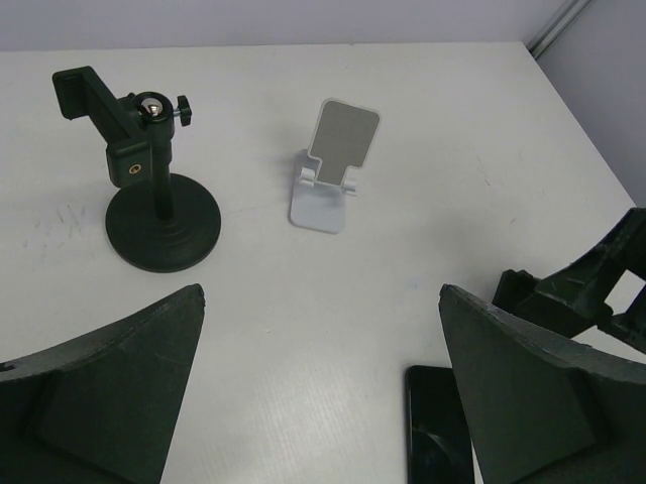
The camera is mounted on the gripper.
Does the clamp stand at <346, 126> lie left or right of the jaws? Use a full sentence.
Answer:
Aligning the TCP with the clamp stand at <346, 126> requires a shift to the right.
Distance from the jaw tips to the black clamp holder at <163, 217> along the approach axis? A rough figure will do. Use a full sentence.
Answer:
The remaining forward travel before the fingers are even with the black clamp holder at <163, 217> is 19 cm.
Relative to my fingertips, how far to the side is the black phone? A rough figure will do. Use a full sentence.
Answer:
The side-to-side move that centers the gripper on the black phone is 12 cm to the right.
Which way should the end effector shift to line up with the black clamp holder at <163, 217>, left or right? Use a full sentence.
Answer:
To reach the black clamp holder at <163, 217>, the hand has to go left.
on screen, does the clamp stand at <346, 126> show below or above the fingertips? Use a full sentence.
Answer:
The clamp stand at <346, 126> appears above the fingertips in the picture.
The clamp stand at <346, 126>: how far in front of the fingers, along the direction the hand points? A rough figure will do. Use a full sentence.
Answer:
The approach-axis offset between the TCP and the clamp stand at <346, 126> is 27 cm.
